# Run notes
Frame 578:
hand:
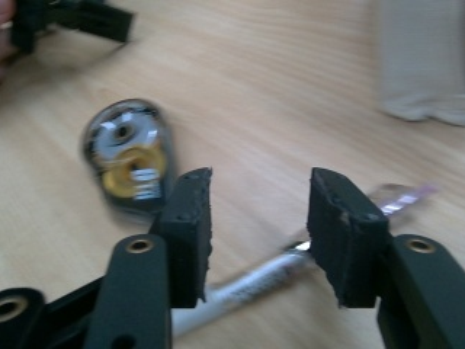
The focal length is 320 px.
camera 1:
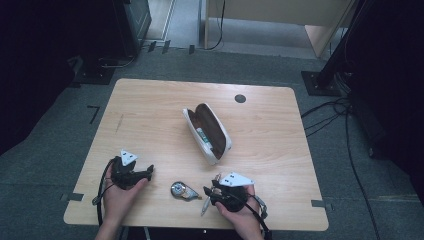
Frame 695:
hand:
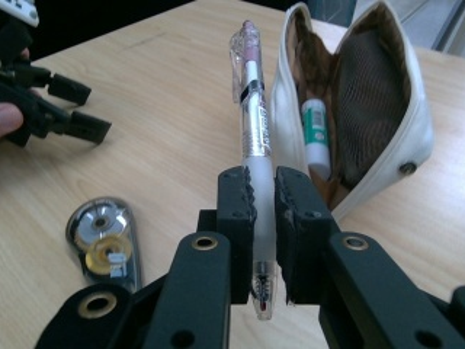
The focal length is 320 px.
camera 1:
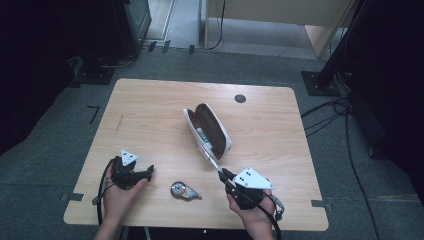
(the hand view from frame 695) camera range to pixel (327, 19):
1.639 meters
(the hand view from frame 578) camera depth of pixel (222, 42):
0.222 meters
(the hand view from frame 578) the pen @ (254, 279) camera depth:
0.124 meters
